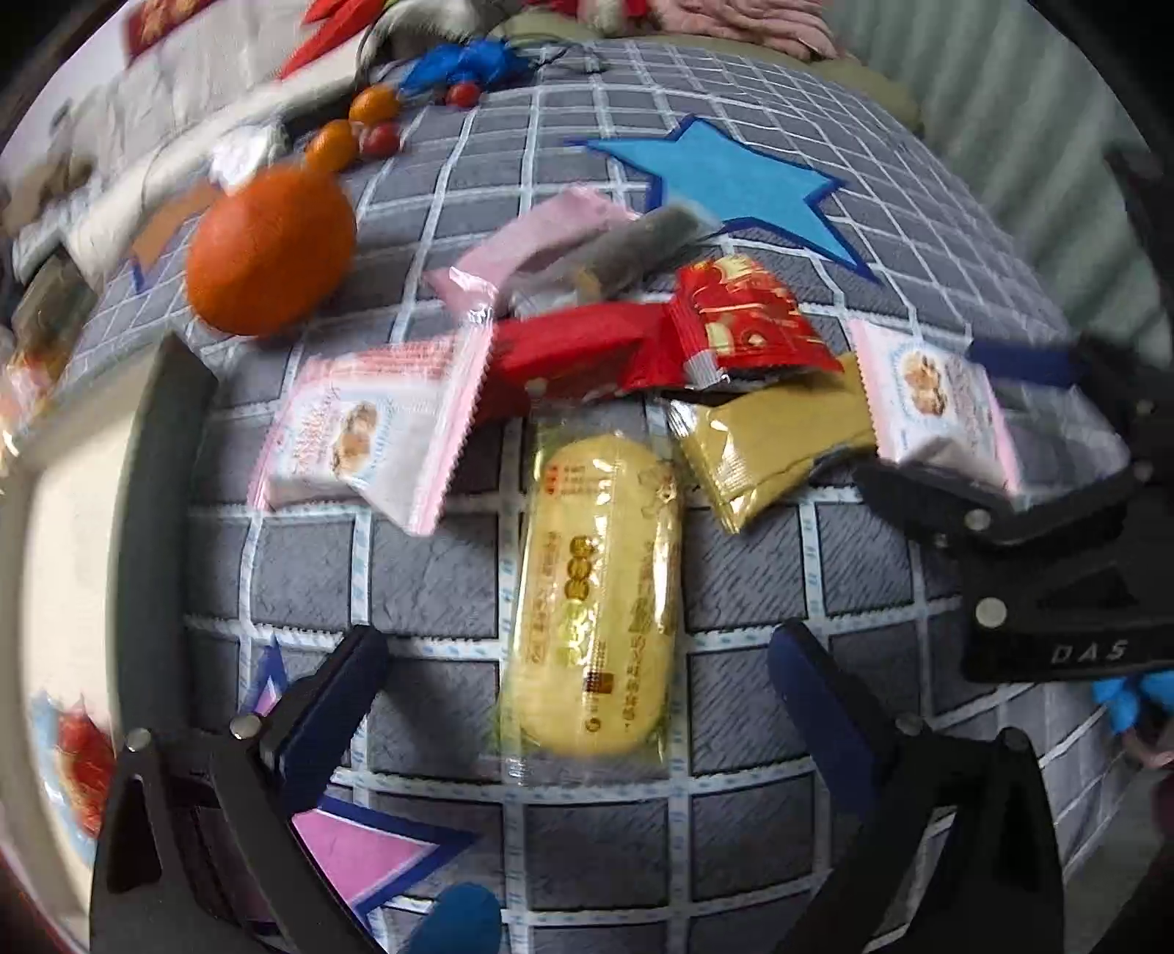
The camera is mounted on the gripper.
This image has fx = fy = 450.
If the gold packet at (778, 441) started tipping sideways toward the large orange at (268, 250), which side of the gold packet at (778, 441), right or left as the camera sees it, would need a brace? -> Left
Would a gripper nudging the gold packet at (778, 441) straight to the image's closest side edge push it left or right? -> Right
Between saying the large orange at (268, 250) is on the photo's right and saying it is on the photo's left, which is the mistake, the second or the first? -> The first
